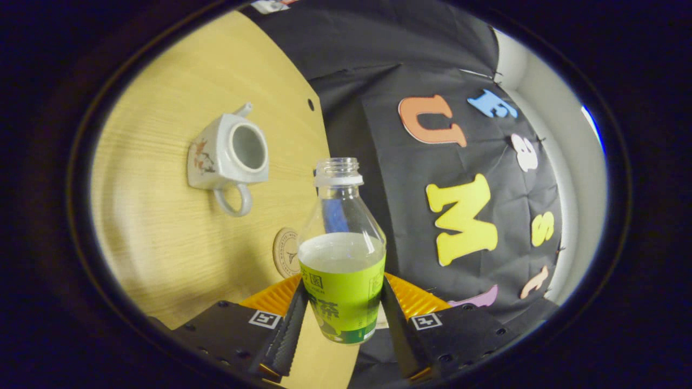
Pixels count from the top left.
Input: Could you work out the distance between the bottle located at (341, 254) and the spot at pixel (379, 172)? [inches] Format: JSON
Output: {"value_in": 23.9}
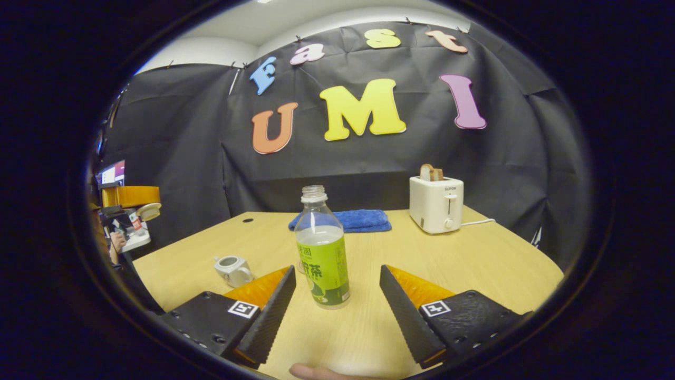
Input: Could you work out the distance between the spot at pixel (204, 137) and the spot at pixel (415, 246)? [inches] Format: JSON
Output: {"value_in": 56.6}
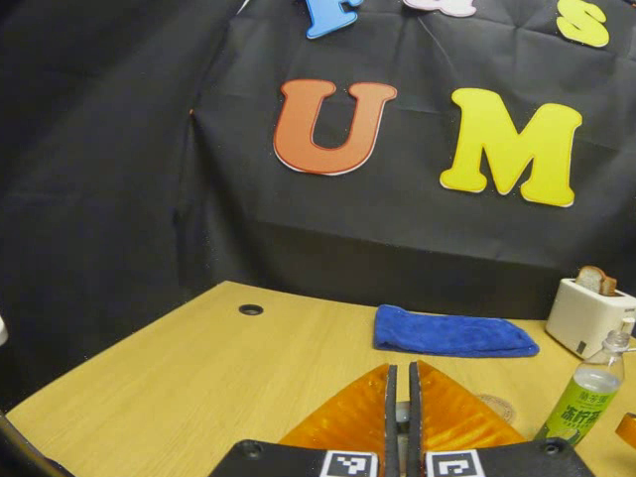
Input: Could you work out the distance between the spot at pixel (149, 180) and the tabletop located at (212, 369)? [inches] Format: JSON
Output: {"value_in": 23.6}
